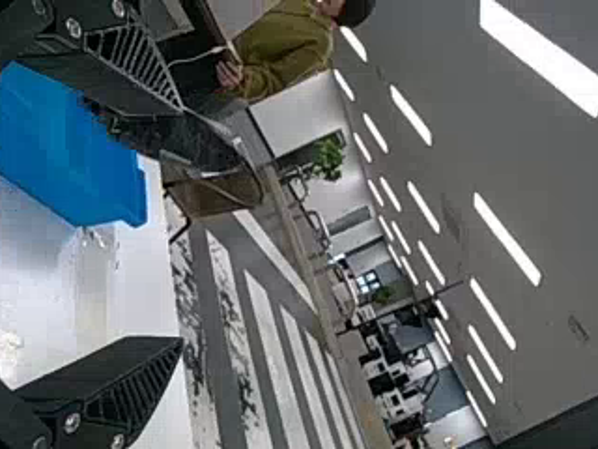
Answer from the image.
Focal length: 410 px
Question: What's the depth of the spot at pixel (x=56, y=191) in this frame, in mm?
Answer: Around 456 mm.

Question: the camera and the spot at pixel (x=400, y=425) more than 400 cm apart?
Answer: Yes.

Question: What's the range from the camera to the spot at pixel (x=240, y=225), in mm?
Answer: Around 4784 mm.

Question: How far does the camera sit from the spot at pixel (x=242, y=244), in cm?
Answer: Around 445.3 cm.

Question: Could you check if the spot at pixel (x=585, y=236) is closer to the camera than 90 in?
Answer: No.

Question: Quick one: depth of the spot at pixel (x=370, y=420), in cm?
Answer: Around 671.2 cm.

